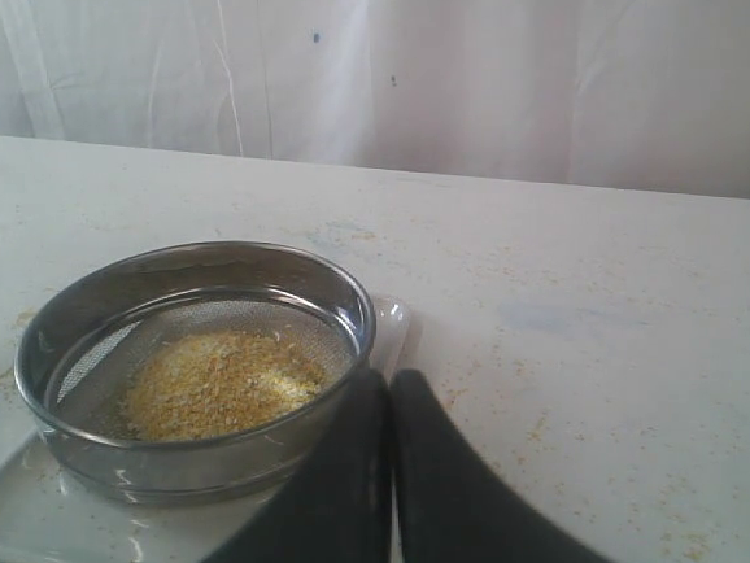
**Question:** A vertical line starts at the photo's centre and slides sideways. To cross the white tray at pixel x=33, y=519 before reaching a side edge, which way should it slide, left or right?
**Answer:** Left

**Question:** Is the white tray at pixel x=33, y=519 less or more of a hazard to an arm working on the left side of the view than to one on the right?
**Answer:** More

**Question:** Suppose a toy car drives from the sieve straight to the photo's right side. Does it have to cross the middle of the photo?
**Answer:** Yes

